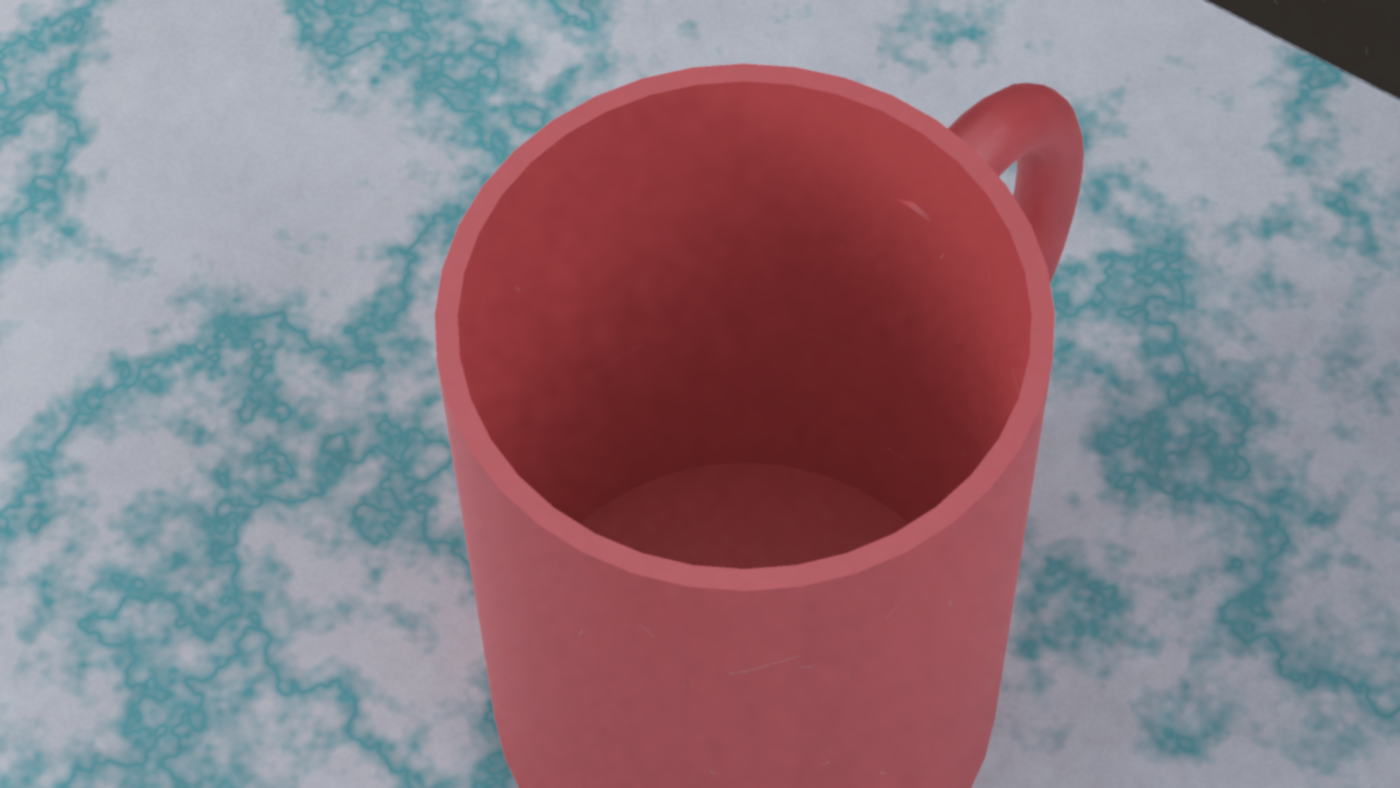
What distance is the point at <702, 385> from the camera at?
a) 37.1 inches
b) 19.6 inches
b
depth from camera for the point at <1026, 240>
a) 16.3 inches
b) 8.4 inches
a
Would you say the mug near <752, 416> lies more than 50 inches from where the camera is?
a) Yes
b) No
b
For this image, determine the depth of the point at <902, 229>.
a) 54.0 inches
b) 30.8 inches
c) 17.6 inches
c
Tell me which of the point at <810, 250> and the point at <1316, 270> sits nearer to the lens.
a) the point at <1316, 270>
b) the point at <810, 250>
b
